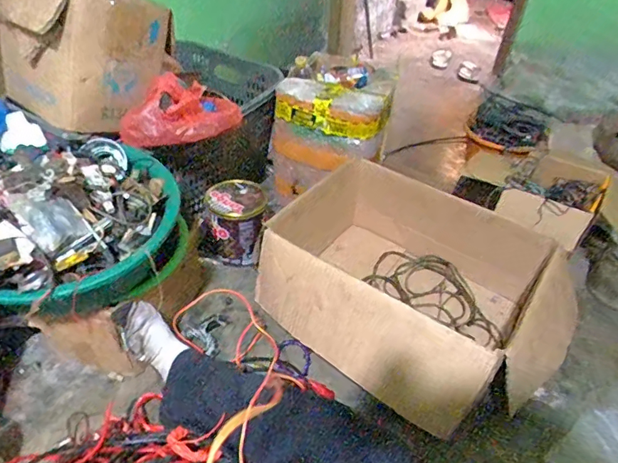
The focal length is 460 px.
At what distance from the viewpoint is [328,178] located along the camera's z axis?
113.2 cm

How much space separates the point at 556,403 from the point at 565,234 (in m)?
0.353

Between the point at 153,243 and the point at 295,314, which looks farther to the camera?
the point at 295,314

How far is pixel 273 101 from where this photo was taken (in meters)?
1.141

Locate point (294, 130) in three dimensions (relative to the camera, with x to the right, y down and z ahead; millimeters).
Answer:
(-36, -252, 1151)

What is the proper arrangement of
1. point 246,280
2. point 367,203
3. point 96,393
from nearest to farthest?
1. point 96,393
2. point 246,280
3. point 367,203

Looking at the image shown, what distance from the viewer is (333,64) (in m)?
1.277

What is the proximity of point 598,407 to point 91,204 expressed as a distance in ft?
3.162

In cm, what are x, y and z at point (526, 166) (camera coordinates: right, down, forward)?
(54.7, -16.2, 114.4)

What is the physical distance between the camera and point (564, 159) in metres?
1.153

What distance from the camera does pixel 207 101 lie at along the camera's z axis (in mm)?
959

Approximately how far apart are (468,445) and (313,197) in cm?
65.1

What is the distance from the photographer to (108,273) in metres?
0.651

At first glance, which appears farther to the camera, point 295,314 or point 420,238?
point 420,238

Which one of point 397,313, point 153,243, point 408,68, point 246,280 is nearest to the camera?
point 153,243

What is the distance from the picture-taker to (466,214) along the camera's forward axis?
1009 millimetres

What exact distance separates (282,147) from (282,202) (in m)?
0.160

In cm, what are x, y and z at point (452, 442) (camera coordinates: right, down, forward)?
(24.8, 36.5, 77.9)

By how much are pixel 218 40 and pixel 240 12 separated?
0.093 metres

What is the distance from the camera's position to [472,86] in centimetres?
213.1

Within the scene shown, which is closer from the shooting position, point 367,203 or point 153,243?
point 153,243

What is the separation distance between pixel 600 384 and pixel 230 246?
82.4cm

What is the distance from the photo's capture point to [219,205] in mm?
1056
